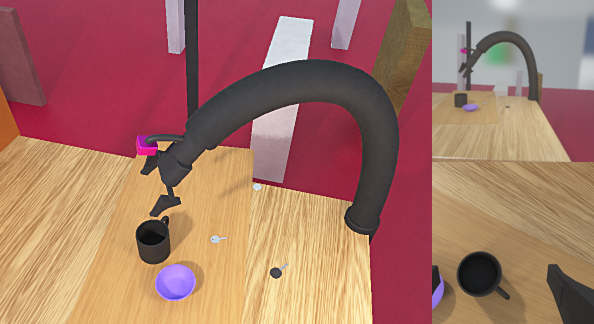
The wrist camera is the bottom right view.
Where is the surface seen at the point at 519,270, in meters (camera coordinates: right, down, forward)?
(0.015, 0.065, 0.344)

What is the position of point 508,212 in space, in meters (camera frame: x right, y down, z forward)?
(-0.013, -0.081, 0.375)

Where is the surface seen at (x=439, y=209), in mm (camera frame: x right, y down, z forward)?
(-176, -81, 332)

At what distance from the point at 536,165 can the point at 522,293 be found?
367 millimetres

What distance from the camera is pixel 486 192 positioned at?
14.74 inches

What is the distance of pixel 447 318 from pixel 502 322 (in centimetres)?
11.5

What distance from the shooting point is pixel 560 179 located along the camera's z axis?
0.443m

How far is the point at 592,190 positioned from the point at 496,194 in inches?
11.98

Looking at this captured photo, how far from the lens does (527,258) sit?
1.166 feet

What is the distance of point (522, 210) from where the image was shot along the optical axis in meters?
0.387

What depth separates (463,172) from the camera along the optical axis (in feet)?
1.222

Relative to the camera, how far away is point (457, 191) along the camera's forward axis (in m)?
0.356

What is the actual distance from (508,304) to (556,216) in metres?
0.263

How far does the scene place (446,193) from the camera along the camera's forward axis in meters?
0.347

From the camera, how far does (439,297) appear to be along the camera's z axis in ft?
0.886

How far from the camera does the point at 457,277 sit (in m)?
0.238

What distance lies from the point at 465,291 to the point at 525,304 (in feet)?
0.506
